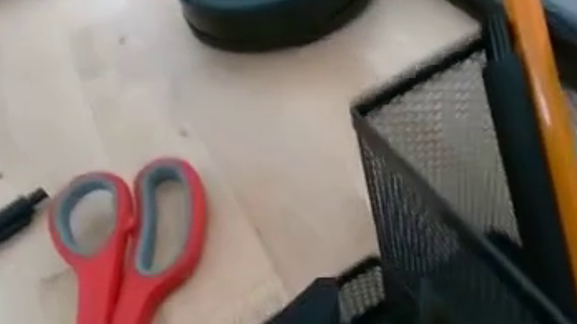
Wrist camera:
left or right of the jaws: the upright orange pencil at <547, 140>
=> right
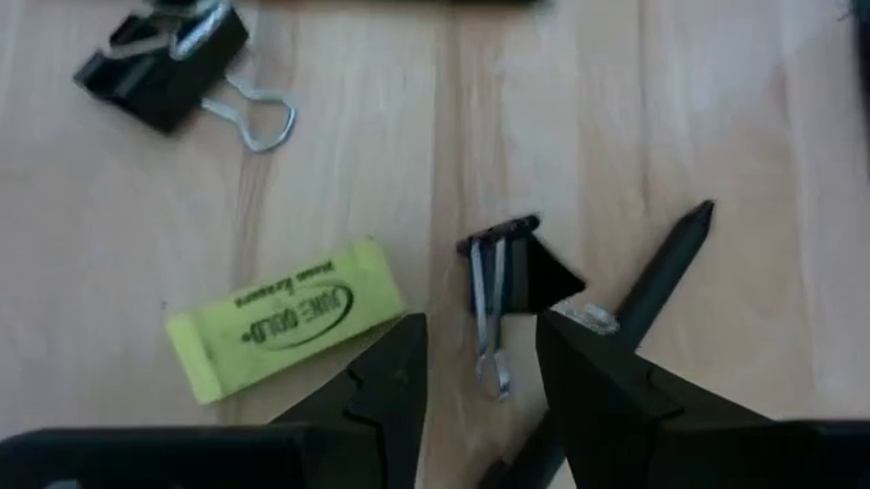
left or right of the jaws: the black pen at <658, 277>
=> right
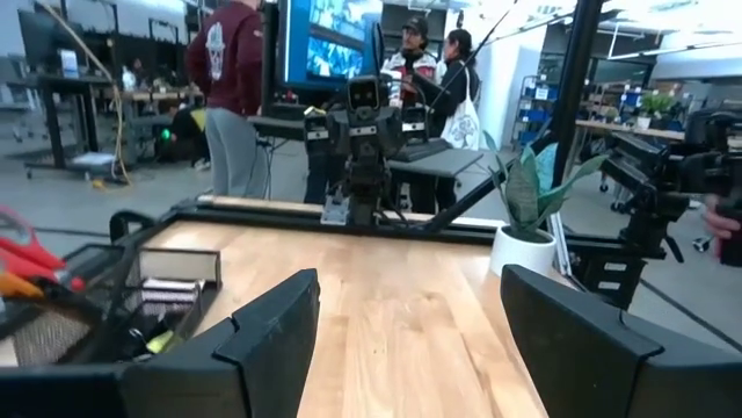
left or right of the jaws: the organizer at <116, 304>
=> left
